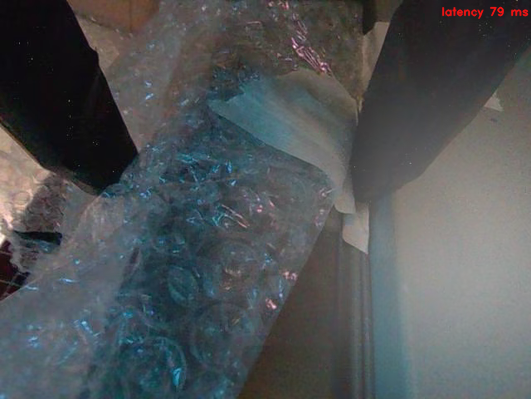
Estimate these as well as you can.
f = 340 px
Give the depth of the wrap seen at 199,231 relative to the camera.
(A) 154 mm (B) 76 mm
(B) 76 mm
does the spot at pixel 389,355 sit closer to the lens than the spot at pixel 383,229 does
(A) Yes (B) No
(A) Yes
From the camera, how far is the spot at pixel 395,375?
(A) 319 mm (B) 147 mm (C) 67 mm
(C) 67 mm
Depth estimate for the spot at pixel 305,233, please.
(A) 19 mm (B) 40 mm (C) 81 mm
(C) 81 mm
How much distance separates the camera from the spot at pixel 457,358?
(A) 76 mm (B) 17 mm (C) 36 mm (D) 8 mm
(A) 76 mm
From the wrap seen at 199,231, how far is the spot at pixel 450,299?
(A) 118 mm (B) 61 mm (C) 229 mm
(B) 61 mm
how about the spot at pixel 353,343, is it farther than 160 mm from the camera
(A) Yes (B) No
(B) No
